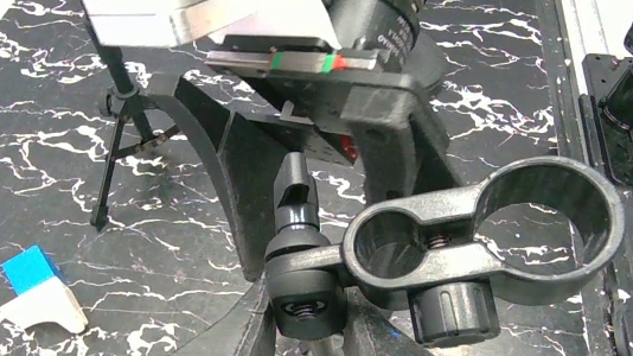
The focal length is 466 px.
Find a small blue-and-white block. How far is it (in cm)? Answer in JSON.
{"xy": [32, 294], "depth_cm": 38.0}
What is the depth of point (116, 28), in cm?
13.9
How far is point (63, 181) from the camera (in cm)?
47.6
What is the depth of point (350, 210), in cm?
46.3
